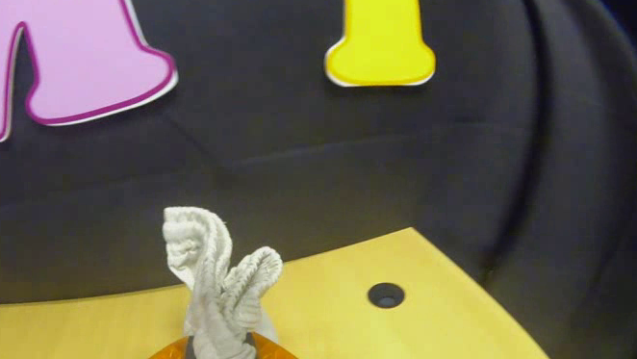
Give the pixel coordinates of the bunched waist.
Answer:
[216,274]

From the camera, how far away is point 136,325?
0.37m

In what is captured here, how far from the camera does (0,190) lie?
0.24 meters

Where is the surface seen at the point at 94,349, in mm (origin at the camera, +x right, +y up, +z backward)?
(-314, -296, -302)

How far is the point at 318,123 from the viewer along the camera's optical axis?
44.0 cm

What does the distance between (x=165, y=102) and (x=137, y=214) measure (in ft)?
0.60

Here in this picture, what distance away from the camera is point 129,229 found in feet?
1.21

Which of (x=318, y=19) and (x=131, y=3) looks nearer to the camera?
(x=131, y=3)

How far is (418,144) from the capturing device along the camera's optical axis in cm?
54.8

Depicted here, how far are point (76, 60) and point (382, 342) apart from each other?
56.3cm

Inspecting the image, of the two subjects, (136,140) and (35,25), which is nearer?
(35,25)

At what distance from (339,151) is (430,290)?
31.1cm

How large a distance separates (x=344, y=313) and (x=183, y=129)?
1.259ft

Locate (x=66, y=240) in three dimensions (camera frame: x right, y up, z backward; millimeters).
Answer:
(-357, -97, -326)

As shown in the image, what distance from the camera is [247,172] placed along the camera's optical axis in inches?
16.70

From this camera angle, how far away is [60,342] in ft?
0.95

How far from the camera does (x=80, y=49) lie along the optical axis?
0.764 feet
